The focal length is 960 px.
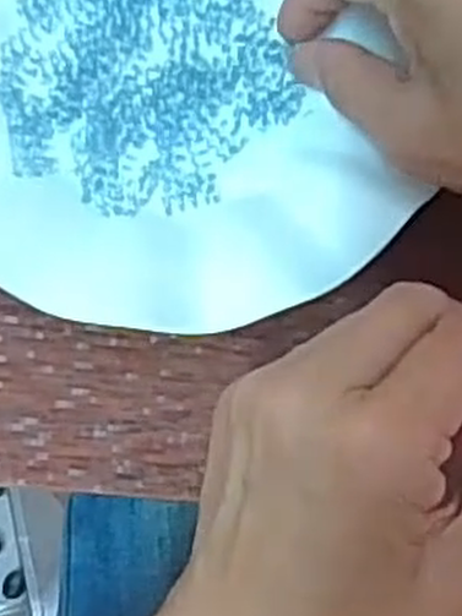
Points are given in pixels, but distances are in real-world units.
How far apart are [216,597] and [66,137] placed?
0.517 ft

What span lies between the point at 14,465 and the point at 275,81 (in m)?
0.153

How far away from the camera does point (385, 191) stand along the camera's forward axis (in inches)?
12.30

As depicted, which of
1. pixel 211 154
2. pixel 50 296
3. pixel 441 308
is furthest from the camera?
pixel 211 154

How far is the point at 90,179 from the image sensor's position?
0.314 meters

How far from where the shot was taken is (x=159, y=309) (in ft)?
0.966

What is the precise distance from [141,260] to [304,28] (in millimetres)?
91

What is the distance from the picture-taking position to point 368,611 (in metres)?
0.222

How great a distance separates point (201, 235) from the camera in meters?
0.312

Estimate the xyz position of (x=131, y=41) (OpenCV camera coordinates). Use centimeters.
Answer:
(-3.3, -8.9, 32.8)

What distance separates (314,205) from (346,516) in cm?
13.0

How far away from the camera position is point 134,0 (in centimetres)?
33.0

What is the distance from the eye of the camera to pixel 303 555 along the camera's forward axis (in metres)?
0.219

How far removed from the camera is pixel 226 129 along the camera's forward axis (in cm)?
32.4

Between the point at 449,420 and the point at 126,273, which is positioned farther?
the point at 126,273

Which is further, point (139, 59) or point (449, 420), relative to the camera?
point (139, 59)

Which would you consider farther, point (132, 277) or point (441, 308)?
point (132, 277)

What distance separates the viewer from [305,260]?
0.305 metres

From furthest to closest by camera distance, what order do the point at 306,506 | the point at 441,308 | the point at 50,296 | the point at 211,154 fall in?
the point at 211,154
the point at 50,296
the point at 441,308
the point at 306,506

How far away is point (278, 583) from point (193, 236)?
0.415 feet

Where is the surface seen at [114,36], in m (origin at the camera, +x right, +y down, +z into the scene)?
(-0.039, -0.090, 0.327)

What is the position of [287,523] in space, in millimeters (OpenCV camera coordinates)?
(13, 49, 218)

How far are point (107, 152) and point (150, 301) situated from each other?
0.056 meters
